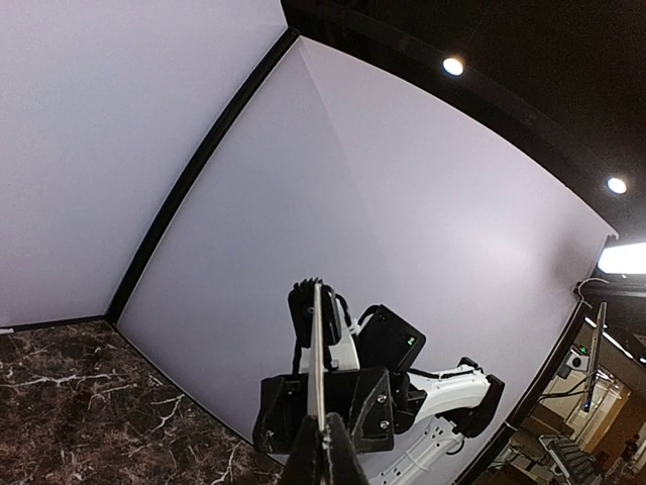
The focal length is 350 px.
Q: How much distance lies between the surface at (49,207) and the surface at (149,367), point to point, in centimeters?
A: 44.4 centimeters
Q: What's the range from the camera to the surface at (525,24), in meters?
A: 1.629 meters
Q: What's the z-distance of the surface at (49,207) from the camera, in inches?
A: 20.1 inches
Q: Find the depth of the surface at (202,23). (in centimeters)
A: 58.7 centimeters
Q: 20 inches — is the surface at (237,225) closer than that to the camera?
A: No
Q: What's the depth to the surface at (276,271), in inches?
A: 31.8 inches
